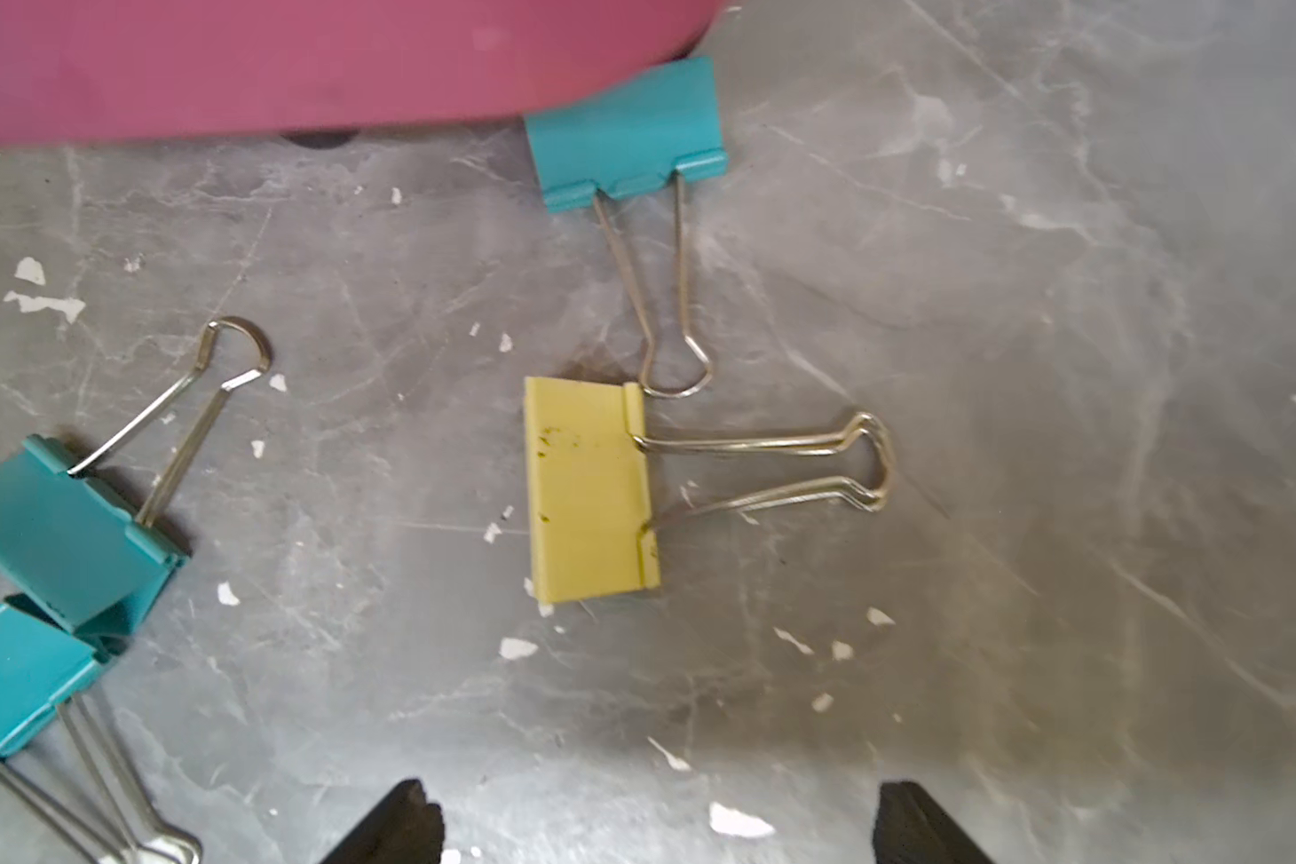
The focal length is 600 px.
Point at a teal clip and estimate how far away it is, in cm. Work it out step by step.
Location: (613, 145)
Opposite edges: (534, 158), (718, 113)
Span in pixels = √((718 − 534)² + (158 − 113)²) = 189 px
True span ≈ 5.0 cm
Depth = focal length × true span / span in pixels = 600 × 5.0 / 189 = 15.9 cm
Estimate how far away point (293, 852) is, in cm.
15.7
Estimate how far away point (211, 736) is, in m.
0.160
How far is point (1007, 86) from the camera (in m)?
0.173
